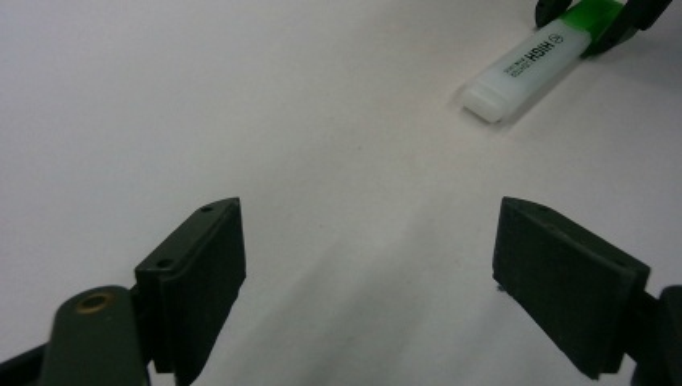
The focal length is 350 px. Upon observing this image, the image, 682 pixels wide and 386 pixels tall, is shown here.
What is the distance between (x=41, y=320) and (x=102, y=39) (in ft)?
0.58

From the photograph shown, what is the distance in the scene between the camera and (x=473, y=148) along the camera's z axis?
0.17 m

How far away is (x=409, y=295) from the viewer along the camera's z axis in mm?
132

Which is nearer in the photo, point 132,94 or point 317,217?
point 317,217

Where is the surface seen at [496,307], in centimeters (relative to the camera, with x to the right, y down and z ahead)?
(5.7, 4.2, 12.8)

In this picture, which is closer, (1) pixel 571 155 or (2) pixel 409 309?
(2) pixel 409 309

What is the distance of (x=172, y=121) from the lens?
0.599ft

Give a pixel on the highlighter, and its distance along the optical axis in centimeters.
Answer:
(528, 68), 17.5 centimeters

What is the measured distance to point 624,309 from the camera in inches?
2.46

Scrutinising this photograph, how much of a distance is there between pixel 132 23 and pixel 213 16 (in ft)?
0.17

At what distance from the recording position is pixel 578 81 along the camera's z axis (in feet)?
0.63

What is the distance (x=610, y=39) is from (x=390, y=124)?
0.13m

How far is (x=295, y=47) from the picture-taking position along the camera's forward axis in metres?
0.21

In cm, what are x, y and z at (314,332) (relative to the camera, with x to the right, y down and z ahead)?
(-1.0, 5.0, 12.6)

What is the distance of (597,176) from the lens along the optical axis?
0.16 metres

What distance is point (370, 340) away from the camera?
0.12m

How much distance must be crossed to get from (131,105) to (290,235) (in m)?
0.12

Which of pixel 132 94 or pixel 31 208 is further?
pixel 132 94
